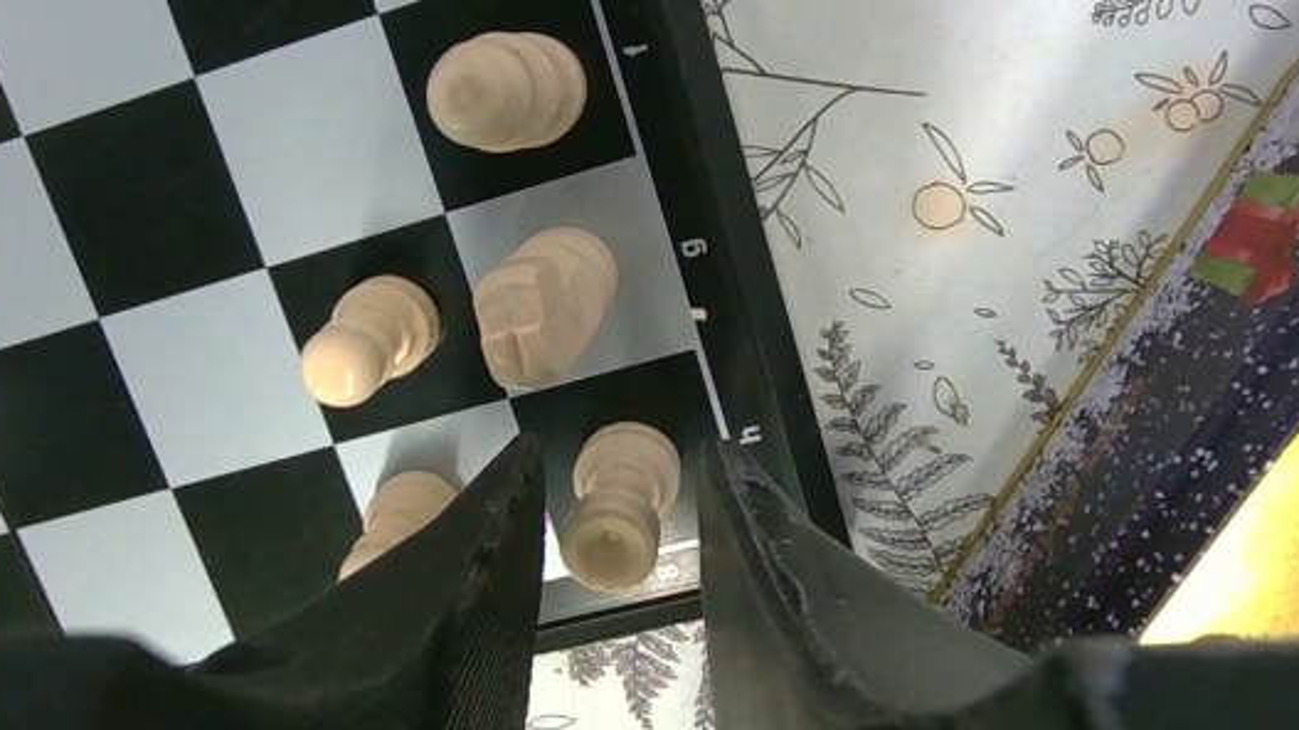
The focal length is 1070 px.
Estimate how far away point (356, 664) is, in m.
0.070
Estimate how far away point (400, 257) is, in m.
0.170
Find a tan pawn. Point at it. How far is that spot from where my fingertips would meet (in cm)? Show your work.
Where the fingertips would meet: pixel (623, 459), depth: about 14.9 cm
Tan pawn: pixel (629, 469), depth: about 16.2 cm
Ahead = object depth - fingertip depth = 16.2 - 14.9 = 1.3 cm
Right of the fingertips: about 0.1 cm
Down from the fingertips: about 0.3 cm
Straight-line distance = sqrt(ahead^2 + right^2 + down^2) = sqrt(1.3^2 + 0.1^2 + 0.3^2) = 1.3 cm
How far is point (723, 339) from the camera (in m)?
0.168
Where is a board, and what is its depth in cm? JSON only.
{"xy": [40, 38], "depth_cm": 16.7}
